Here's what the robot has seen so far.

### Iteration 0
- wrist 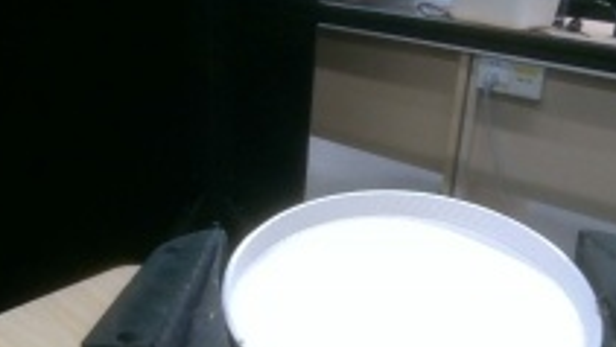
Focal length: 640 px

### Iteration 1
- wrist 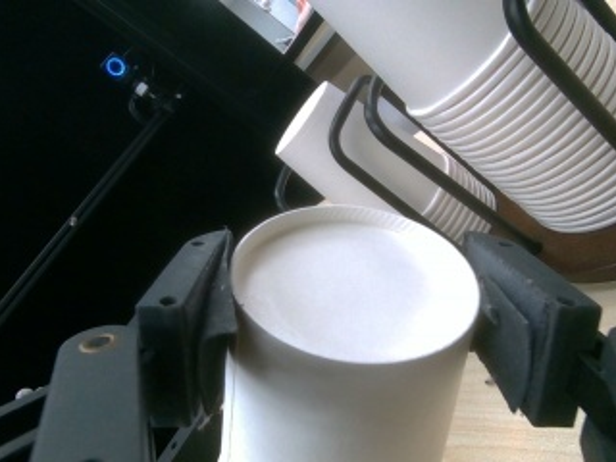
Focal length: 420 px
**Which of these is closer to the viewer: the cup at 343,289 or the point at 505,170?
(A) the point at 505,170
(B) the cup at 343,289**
(B)

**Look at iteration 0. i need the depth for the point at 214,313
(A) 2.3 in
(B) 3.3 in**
(B)

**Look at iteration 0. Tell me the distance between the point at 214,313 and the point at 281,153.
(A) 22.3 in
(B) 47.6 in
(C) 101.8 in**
(B)

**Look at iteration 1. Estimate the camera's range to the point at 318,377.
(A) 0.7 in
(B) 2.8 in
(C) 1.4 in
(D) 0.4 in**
(B)

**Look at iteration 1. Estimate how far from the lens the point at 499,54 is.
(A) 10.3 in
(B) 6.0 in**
(B)

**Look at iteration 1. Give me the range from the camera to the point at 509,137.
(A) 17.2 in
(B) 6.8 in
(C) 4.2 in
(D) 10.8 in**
(B)

